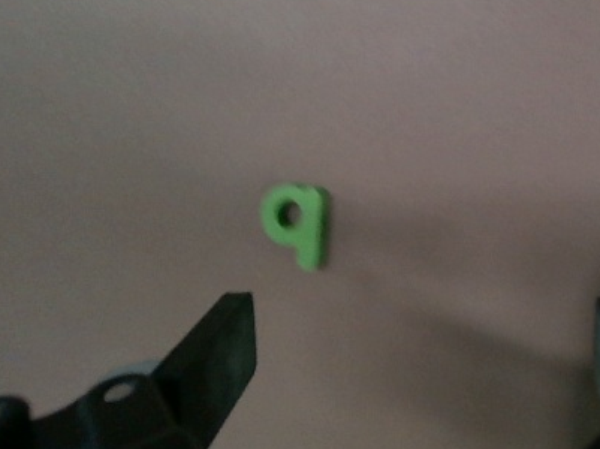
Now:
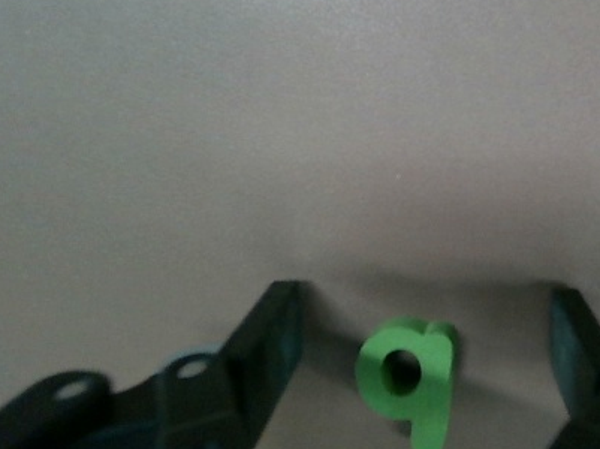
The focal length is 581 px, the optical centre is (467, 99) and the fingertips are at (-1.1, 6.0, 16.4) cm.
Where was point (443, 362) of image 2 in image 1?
[316, 208]
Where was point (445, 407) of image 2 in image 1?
[318, 237]
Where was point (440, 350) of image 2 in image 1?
[313, 200]
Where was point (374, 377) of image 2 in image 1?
[270, 216]
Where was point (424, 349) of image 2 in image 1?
[302, 199]
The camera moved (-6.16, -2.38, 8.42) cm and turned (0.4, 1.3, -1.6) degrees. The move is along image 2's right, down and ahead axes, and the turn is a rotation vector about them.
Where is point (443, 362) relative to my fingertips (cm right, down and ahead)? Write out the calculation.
Match in image 1: (316, 208)
Lens distortion: small
With the camera's turn undone = (316, 208) rotated by (-0.4, -1.3, 1.6) degrees = (299, 208)
Parallax in y = 208 − 362 = -154 px
Pixels from centre = 208 − 99 = 109 px
Depth = (focal length × move down − pixels from centre × move ahead) / parallax = (581 × (-2.38) − 109 × 8.42) / (-154) = (-1382.78 − 917.78) / (-154) = -2300.56 / (-154) = 14.9 cm
Right of the camera = (x − centre x) × depth / focal length = (443 − 467) × 14.9 / 581 = -0.6 cm
Down from the camera = (y − centre y) × depth / focal length = (362 − 99) × 14.9 / 581 = 6.7 cm
From the fingertips = (right, down, depth) − fingertips = (-0.6, 6.7, 14.9) − (-1.1, 6.0, 16.4) = (0.5, 0.7, -1.5) cm
If I closed now, would that point be between the fingertips? yes
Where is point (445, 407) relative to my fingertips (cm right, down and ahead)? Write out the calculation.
Match in image 1: (318, 237)
Lens distortion: small
With the camera's turn undone = (318, 237) rotated by (-0.4, -1.3, 1.6) degrees = (300, 238)
Parallax in y = 238 − 407 = -169 px
Pixels from centre = 238 − 99 = 139 px
Depth = (focal length × move down − pixels from centre × move ahead) / parallax = (581 × (-2.38) − 139 × 8.42) / (-169) = (-1382.78 − 1170.38) / (-169) = -2553.16 / (-169) = 15.1 cm
Right of the camera = (x − centre x) × depth / focal length = (445 − 467) × 15.1 / 581 = -0.6 cm
Down from the camera = (y − centre y) × depth / focal length = (407 − 99) × 15.1 / 581 = 8.0 cm
From the fingertips = (right, down, depth) − fingertips = (-0.6, 8.0, 15.1) − (-1.1, 6.0, 16.4) = (0.5, 2.0, -1.3) cm
If I closed now, would that point be between the fingertips? no
